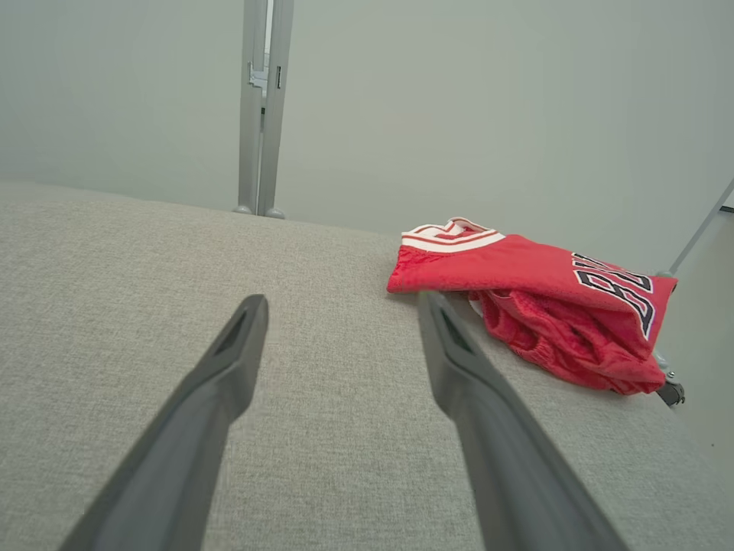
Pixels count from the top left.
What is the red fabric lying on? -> A grey fabric-like surface
What is the distance between the spot at [17, 203] and the point located at [544, 295], measured point to point? -> Approx. 50.1 cm.
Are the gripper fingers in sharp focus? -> No, they're blurry
Camera distance of the spot at [609, 119]? -> Approx. 74.6 cm.
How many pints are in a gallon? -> 8 pints
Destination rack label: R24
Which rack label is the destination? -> R24
hey which is further back, the spot at [29, 384] or the point located at [544, 295] -> The point located at [544, 295].
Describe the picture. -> Two blurred grey gripper fingers reach over a grey textured surface where a crumpled red cloth item with white trim and lettering lies near the right edge, with a pale wall and metal posts behind.
Depth of the spot at [447, 516] from the viewer? -> Approx. 19.6 cm.
